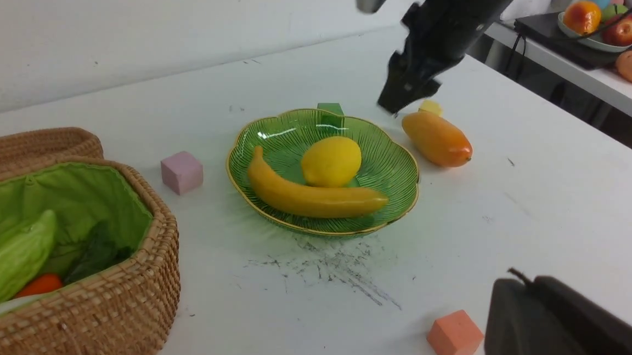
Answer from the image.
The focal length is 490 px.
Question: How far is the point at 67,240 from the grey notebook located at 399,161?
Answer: No grey notebook visible

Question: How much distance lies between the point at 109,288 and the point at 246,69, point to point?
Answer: Approximately 576mm

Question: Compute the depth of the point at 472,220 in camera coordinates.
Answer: Approximately 650mm

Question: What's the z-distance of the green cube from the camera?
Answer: Approximately 743mm

